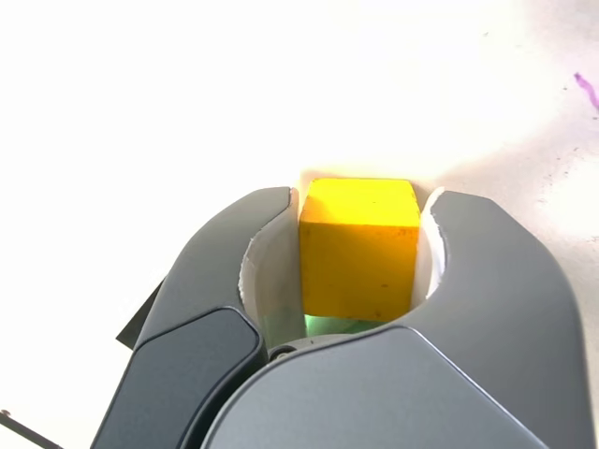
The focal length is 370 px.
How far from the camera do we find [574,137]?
0.429 feet

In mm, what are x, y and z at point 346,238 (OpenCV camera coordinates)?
(16, 4, 117)

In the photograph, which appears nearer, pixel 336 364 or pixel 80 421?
pixel 336 364

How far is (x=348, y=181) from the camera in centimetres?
15.0

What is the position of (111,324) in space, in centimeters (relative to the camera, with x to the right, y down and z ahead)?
(-11.6, 6.2, 22.7)

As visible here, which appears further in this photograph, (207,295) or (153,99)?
(153,99)

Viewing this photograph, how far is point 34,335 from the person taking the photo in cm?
24.9

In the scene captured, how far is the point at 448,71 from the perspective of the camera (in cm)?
12.9

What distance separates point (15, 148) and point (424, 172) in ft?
0.640

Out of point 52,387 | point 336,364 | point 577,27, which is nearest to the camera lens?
point 336,364

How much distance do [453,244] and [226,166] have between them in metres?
0.109

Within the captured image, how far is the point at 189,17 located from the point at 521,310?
14.3 centimetres

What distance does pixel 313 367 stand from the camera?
0.189ft

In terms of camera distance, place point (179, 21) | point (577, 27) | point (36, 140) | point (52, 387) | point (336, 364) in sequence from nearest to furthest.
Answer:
point (336, 364)
point (577, 27)
point (179, 21)
point (36, 140)
point (52, 387)

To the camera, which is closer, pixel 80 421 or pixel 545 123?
pixel 545 123

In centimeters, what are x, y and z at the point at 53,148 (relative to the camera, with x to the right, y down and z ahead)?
(-11.8, -3.7, 17.6)

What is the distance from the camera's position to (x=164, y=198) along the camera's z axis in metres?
0.177

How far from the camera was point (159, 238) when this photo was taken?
7.44 inches

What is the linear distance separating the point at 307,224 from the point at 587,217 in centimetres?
11.4

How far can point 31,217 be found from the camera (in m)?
0.200

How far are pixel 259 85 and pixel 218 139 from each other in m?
0.030

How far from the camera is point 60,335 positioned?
244 millimetres

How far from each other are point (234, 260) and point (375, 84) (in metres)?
0.089
